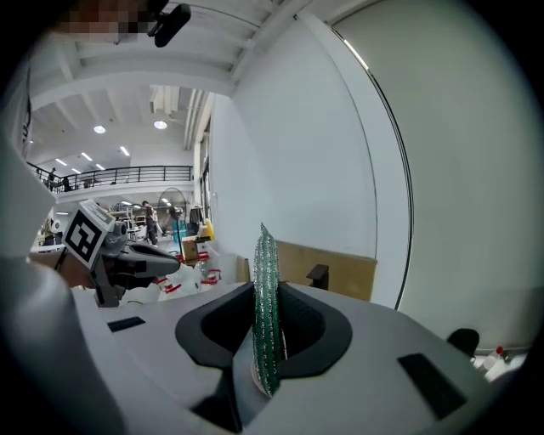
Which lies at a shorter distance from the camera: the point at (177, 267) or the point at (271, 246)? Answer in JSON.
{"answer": "point at (271, 246)"}
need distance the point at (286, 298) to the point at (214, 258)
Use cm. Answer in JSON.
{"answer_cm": 116.3}
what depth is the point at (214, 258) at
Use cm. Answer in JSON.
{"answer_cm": 107.0}
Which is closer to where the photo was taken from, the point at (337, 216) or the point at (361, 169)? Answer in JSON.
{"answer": "point at (361, 169)"}
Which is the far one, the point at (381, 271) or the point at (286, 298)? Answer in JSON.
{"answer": "point at (381, 271)"}
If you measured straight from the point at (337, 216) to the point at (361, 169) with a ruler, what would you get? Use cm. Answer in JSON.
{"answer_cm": 18.2}
